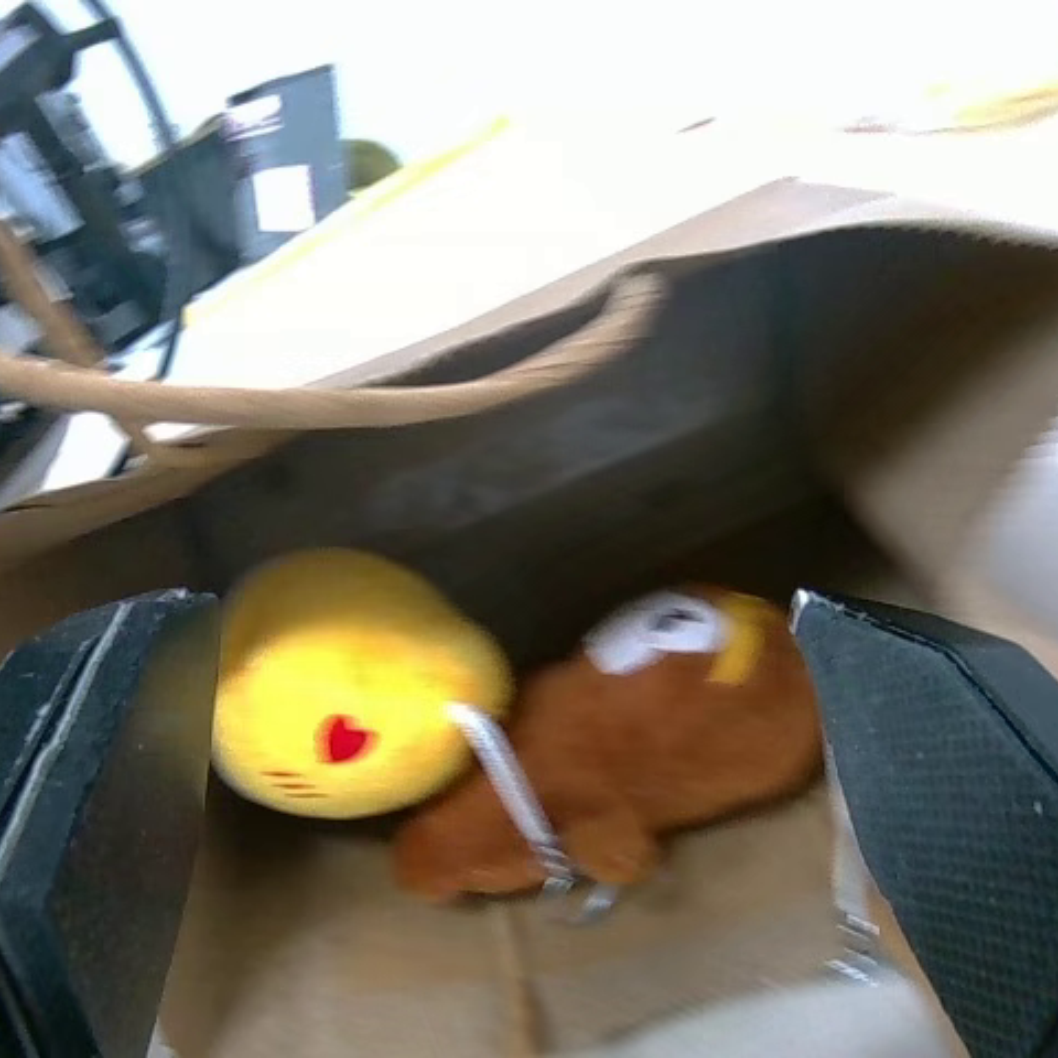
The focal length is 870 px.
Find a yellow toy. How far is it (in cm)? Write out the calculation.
Pixel: (344, 655)
Endpoints: (352, 816), (378, 559)
Apparent size = √((378 − 352)² + (816 − 559)²) = 258 px
True size ≈ 6.2 cm
Depth = focal length × true size / apparent size = 870 × 6.2 / 258 = 20.9 cm
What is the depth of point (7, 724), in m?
0.07
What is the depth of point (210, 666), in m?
0.09
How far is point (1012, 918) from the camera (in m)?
0.06
